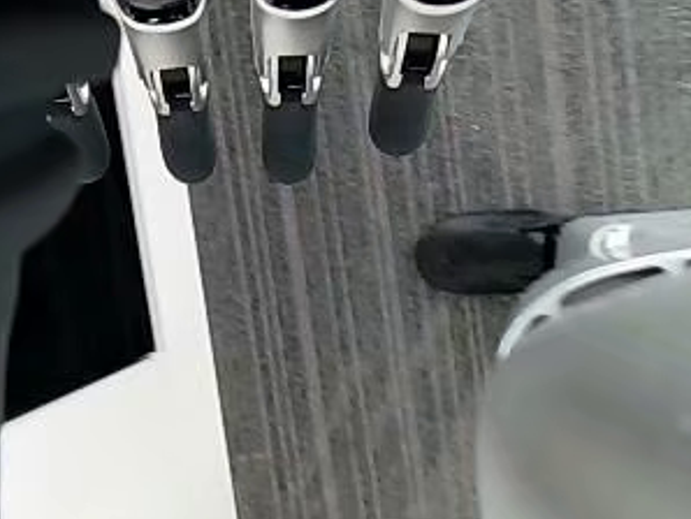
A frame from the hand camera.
Question: If I'm looking through this camera, how far away is point (541, 235)? Give it in cm. Answer in JSON.
Answer: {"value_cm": 58.7}

Question: What depth does the camera see point (337, 281) at? Give it in cm. Answer in JSON.
Answer: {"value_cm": 65.5}

Question: How far from the camera would you say point (175, 332) is? Give it in cm. Answer in JSON.
Answer: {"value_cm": 51.1}

Question: Work out how far point (413, 517) is from the camera's viewpoint. Give it in cm. Answer in JSON.
Answer: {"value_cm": 67.9}

Question: What's the camera depth reading for point (455, 499)? Give it in cm. Answer in JSON.
Answer: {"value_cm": 66.6}

Question: Is it more than 6 centimetres from the camera to point (611, 506)? Answer in JSON.
Answer: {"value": true}

